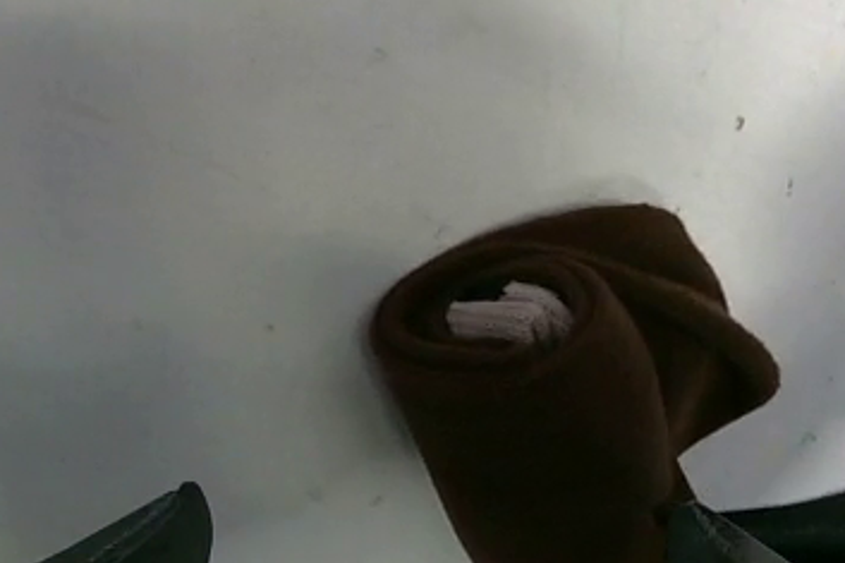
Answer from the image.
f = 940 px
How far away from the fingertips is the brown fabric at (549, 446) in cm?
2.6
